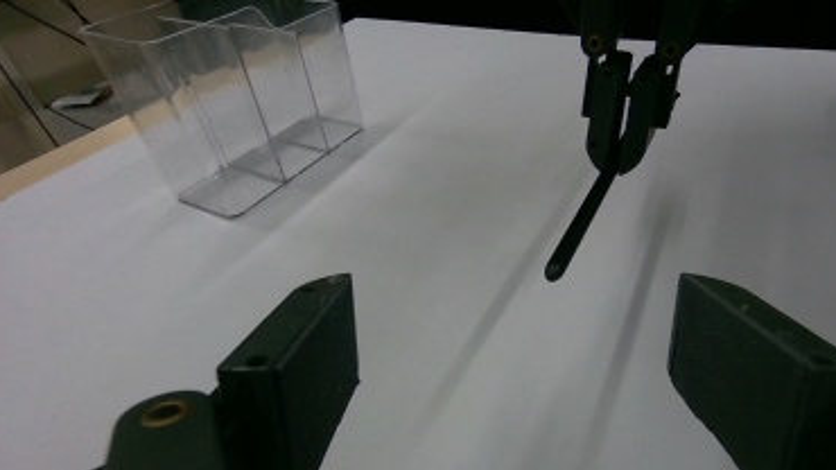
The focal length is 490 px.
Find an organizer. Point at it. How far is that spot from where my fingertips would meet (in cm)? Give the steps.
Where the fingertips would meet: at (518, 302), depth ≈ 11.4 cm
Organizer: at (236, 89), depth ≈ 26.3 cm
Ahead = object depth - fingertip depth = 26.3 - 11.4 = 14.9 cm
Right of the fingertips ≈ -13.9 cm
Down from the fingertips ≈ -10.5 cm
Total distance = sqrt(ahead^2 + right^2 + down^2) = sqrt(14.9^2 + (-13.9)^2 + (-10.5)^2) = 22.9 cm
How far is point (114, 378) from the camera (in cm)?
21.2
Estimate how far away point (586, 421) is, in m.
0.187
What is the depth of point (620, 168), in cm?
20.2
